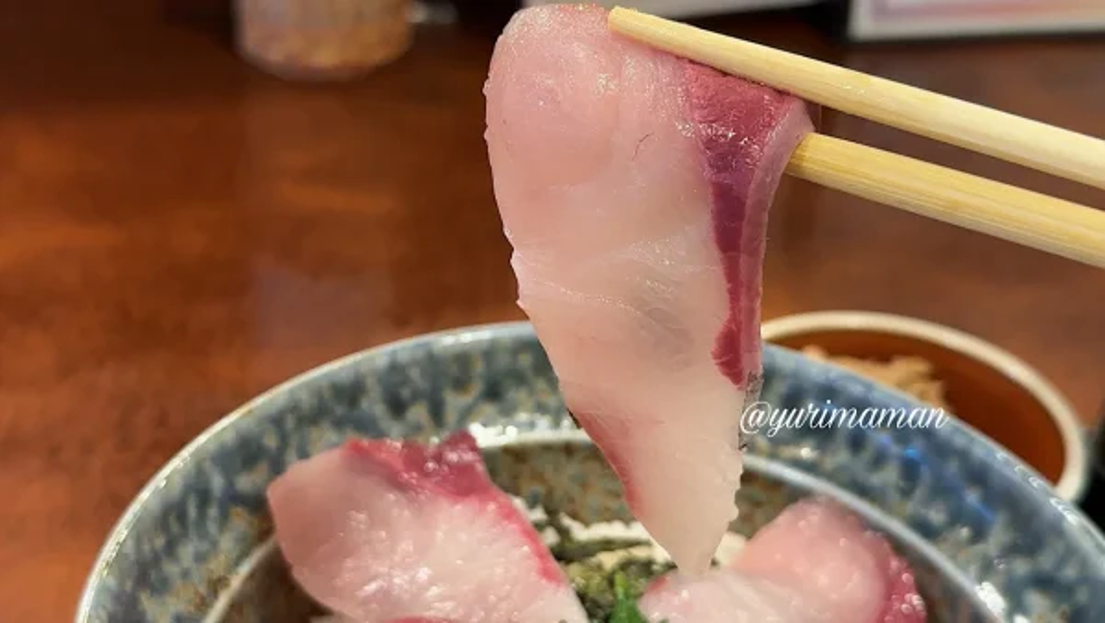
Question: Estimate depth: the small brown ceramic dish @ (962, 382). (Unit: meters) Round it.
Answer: 0.44

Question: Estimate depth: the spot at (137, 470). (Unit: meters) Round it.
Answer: 0.44

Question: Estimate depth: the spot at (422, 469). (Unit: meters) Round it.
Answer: 0.39

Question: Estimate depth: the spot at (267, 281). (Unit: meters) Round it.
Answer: 0.52

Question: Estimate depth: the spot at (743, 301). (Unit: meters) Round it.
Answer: 0.33

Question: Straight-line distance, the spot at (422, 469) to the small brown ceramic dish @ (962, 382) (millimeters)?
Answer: 143

